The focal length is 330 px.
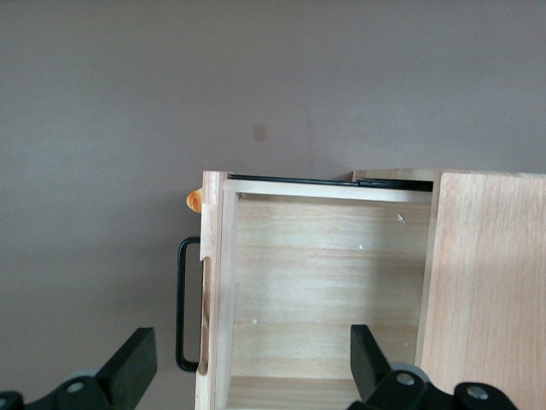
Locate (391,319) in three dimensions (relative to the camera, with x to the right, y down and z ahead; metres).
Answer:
(0.162, 0.154, 0.464)

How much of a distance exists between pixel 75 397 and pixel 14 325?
741mm

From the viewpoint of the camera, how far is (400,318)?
46.4cm

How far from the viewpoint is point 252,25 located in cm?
61.1

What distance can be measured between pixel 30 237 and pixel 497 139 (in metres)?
0.94

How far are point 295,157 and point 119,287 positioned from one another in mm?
432

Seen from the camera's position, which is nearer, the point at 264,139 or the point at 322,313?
the point at 322,313

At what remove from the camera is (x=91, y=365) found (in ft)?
2.19

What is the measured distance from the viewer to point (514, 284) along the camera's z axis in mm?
339

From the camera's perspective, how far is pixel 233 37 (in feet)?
2.01

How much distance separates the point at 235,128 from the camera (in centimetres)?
63.0

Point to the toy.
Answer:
(195, 202)

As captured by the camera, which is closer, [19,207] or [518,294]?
[518,294]

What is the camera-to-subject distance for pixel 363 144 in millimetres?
643

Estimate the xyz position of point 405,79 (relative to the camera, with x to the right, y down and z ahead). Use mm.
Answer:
(250, -252, 633)

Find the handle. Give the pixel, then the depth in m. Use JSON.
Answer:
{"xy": [181, 303], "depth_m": 0.400}

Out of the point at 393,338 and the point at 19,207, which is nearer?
the point at 393,338

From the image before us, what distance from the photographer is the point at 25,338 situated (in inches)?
25.82

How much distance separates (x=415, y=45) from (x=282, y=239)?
47.3cm
